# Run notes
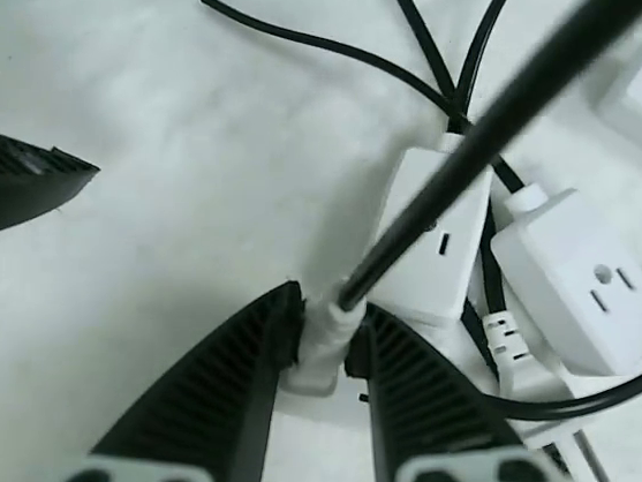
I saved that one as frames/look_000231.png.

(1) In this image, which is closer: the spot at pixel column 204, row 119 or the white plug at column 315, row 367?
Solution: white plug at column 315, row 367
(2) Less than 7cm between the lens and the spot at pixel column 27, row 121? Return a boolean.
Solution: False
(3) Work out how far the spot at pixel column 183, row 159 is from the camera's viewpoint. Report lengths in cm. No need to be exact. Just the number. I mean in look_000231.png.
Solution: 16
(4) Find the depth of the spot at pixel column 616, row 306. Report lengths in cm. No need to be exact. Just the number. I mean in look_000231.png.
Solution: 15
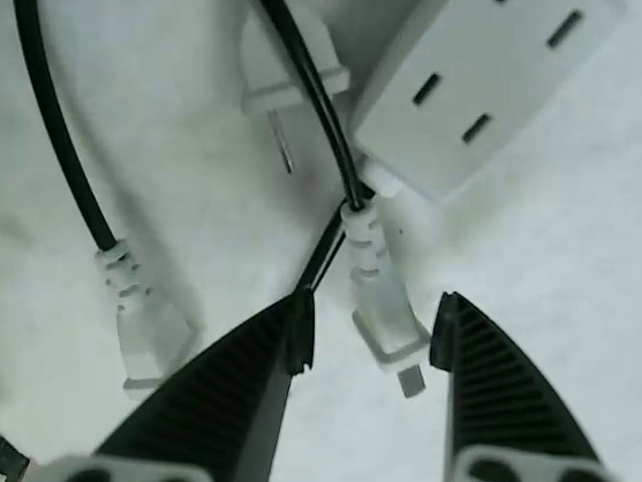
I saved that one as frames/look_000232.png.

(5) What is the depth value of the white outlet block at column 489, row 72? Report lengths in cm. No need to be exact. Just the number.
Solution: 10
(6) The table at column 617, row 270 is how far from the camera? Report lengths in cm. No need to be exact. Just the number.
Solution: 15
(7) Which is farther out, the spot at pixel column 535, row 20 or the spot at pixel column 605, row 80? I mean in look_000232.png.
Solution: spot at pixel column 605, row 80
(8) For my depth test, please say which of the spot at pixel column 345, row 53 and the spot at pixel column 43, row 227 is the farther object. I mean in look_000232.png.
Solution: spot at pixel column 43, row 227
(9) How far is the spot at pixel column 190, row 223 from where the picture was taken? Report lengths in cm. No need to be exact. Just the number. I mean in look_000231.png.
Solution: 16
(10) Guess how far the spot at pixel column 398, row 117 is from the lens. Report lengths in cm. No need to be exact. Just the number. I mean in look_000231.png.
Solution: 17
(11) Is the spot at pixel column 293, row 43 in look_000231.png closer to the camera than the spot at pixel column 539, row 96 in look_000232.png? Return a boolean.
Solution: False
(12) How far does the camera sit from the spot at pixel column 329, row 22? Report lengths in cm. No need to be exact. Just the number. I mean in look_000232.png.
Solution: 13
